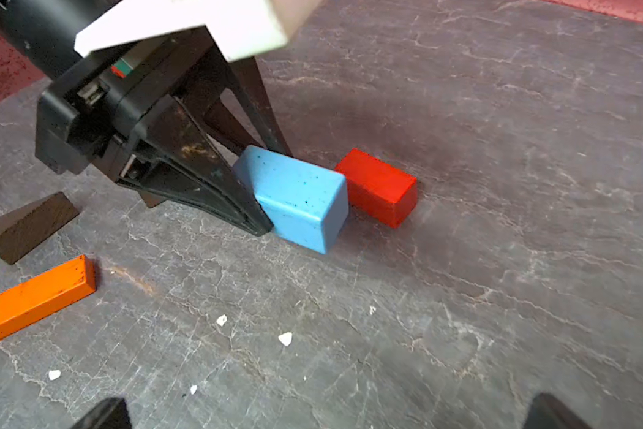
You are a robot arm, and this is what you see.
* **range to the red block at (375,187):** 12.0 inches.
* **the red block at (375,187) real width:** 1.5 inches.
* **length of the red block at (375,187):** 2.6 inches.
* **the tilted light blue block at (299,200) camera range:** 7.6 inches.
